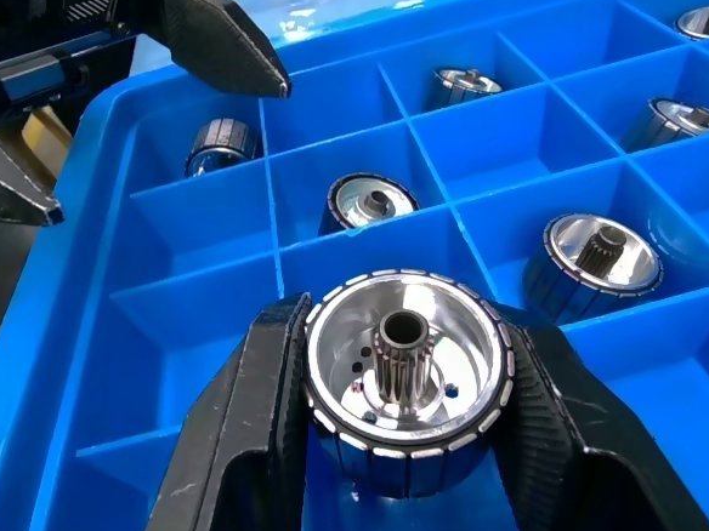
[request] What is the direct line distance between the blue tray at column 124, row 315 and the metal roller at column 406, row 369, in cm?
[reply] around 10.1 cm
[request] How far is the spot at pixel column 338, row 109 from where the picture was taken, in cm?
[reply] around 20.7 cm
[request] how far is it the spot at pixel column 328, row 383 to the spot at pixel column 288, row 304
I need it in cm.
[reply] around 1.8 cm
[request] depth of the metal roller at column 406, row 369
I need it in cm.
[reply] around 7.7 cm
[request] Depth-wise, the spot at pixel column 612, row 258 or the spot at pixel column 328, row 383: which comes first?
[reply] the spot at pixel column 328, row 383
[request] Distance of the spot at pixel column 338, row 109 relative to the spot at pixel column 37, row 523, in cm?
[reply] around 17.7 cm
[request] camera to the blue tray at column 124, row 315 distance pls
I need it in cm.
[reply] around 14.0 cm
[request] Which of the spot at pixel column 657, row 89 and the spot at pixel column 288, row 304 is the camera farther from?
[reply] the spot at pixel column 657, row 89
